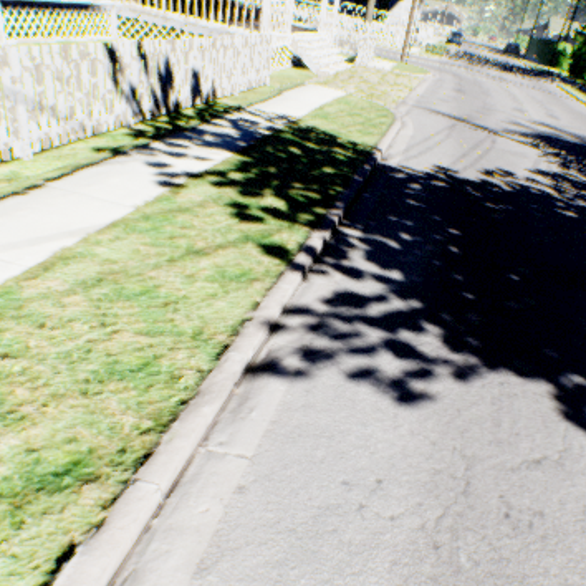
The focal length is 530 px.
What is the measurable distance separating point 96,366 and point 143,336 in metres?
0.47

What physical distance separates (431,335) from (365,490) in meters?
2.15

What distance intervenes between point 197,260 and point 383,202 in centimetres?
390

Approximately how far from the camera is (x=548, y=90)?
35.0 meters

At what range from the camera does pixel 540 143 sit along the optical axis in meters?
15.6

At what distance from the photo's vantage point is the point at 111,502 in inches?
110

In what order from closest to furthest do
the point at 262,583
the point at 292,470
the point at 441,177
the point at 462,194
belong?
the point at 262,583
the point at 292,470
the point at 462,194
the point at 441,177

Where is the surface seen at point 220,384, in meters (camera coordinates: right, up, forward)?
(-0.49, -0.66, 3.76)

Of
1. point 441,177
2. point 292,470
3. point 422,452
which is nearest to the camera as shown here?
point 292,470

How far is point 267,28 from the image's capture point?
1736 centimetres

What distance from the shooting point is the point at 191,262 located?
5.37m

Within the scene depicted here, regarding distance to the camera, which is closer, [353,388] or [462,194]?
[353,388]

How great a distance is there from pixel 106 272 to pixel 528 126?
689 inches

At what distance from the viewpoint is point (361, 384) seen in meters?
4.13

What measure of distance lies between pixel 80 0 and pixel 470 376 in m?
16.9

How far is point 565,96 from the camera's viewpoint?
3279cm

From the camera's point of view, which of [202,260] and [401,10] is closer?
[202,260]

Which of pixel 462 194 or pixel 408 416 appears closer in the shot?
pixel 408 416

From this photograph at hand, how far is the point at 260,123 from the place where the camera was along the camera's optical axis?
11.3 m

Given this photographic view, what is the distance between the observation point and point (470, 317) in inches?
211

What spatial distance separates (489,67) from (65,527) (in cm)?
4986

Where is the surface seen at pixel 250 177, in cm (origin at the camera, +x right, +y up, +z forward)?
(-56, 162, 802)

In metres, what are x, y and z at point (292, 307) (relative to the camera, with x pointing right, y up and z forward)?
(0.01, -0.16, 5.10)
